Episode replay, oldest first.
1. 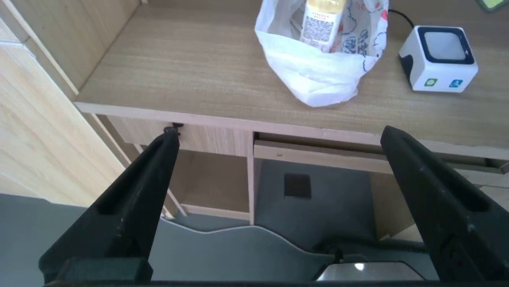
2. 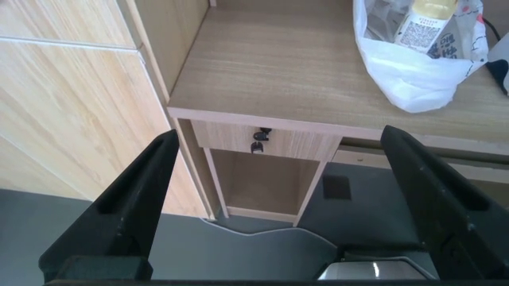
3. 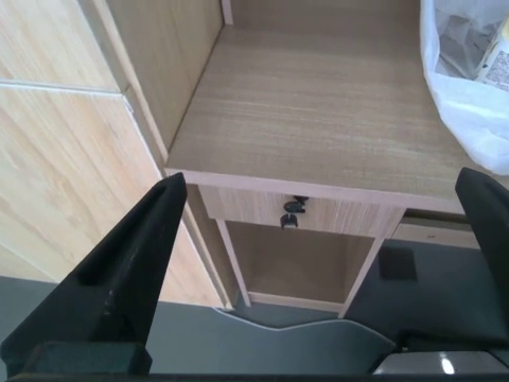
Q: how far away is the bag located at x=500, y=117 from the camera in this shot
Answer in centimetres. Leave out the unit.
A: 36.3
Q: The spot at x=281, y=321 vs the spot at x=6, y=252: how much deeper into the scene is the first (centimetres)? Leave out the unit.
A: 15.3
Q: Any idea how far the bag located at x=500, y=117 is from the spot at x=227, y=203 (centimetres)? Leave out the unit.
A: 35.1
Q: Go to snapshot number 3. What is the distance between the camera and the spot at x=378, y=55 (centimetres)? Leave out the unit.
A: 53.7
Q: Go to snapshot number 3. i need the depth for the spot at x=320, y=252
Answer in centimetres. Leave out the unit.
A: 95.8
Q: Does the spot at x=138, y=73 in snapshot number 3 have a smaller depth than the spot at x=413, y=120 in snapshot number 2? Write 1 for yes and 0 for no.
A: 1
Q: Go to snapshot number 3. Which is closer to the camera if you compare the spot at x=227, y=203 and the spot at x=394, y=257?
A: spot at x=227, y=203
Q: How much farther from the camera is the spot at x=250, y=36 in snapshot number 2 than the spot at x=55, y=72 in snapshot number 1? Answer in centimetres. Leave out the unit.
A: 13.3
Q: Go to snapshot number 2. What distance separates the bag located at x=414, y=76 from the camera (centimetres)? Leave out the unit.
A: 40.4
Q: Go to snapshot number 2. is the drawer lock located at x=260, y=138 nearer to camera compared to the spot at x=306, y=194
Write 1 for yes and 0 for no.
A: 1
